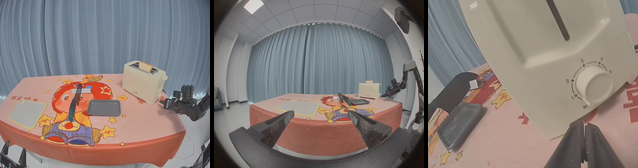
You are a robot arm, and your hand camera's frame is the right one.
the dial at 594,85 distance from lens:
92mm
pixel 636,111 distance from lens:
92mm
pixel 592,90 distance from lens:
93mm
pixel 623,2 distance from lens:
576mm
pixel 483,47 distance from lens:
89mm
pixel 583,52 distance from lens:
88mm
